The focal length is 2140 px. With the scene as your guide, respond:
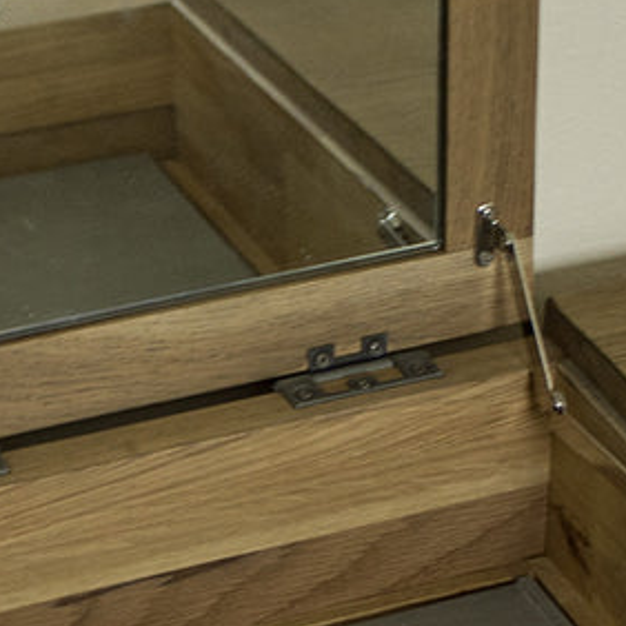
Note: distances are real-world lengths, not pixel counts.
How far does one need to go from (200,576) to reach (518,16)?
357 mm

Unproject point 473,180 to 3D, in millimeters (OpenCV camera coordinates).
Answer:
(92, -75, 1225)

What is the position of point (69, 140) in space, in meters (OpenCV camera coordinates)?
(-0.13, -0.09, 1.19)

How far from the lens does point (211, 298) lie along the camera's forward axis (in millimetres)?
1191

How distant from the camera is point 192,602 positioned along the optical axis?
121 cm

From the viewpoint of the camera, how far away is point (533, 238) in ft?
4.20

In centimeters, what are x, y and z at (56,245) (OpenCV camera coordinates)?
(-14, -4, 118)

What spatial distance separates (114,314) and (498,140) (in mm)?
239

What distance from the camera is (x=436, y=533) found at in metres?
1.25

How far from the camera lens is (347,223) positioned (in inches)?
48.4

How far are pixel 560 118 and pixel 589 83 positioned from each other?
0.03 m

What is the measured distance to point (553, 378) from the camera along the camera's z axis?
1248mm

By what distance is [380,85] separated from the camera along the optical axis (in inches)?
47.7

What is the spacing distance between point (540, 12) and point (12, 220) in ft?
1.04

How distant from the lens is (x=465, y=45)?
3.90ft

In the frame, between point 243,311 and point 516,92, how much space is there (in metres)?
0.20

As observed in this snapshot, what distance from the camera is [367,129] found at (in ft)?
3.99

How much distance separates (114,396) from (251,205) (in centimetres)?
13
